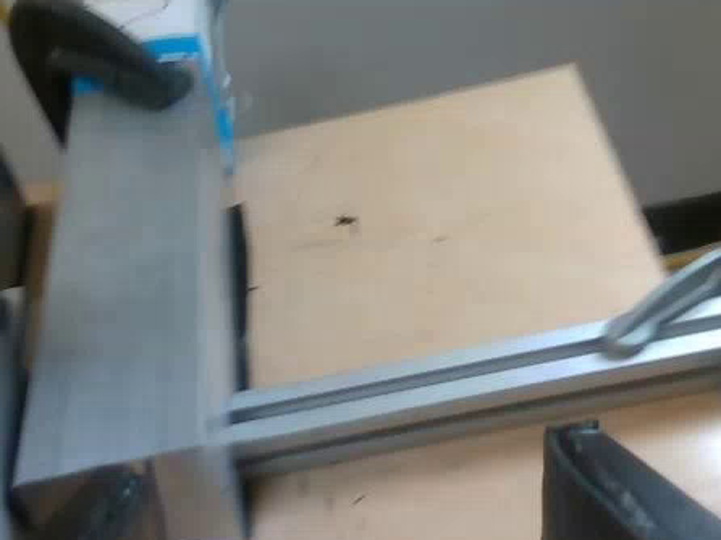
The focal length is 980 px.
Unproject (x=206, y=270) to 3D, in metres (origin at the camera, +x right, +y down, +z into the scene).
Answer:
(-0.073, 0.000, 0.467)

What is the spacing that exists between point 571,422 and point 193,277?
0.187 m

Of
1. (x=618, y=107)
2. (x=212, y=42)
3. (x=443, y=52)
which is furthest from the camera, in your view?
(x=618, y=107)

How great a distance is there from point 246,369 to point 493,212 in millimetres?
169

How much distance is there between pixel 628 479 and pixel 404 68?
1.114m

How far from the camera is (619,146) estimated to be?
1325mm

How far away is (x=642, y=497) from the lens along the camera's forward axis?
0.327ft

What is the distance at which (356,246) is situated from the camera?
0.564 metres

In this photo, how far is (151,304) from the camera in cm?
44.2

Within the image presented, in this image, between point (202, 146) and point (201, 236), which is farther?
point (202, 146)

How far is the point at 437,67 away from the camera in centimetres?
119.1

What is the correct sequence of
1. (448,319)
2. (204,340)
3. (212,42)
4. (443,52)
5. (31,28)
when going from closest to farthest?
(204,340)
(448,319)
(31,28)
(212,42)
(443,52)

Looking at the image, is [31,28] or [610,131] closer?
[31,28]

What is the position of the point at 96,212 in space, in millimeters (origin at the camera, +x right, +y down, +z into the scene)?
(-133, -29, 495)

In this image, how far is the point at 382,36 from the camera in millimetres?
1144

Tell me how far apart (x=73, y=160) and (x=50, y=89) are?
102mm

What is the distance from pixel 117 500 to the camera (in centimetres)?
10.7

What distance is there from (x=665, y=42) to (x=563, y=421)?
875mm

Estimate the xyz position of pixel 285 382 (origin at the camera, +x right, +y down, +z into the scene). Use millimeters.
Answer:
(-38, 58, 502)

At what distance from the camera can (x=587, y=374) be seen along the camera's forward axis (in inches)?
17.42

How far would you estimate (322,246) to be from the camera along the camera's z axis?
568 mm

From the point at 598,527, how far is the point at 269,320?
0.437m

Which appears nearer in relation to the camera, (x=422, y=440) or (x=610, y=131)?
(x=422, y=440)
